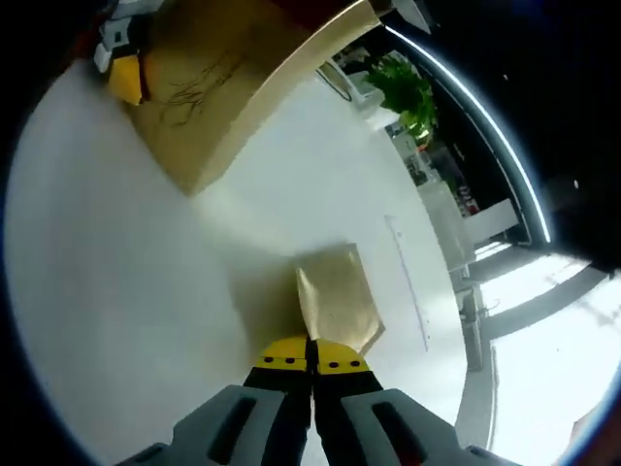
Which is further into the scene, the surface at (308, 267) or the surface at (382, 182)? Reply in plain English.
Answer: The surface at (382, 182) is further.
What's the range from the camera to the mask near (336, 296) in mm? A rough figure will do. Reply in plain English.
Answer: The depth is 178 mm.
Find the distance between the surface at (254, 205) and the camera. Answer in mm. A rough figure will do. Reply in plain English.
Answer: I'd estimate 164 mm.
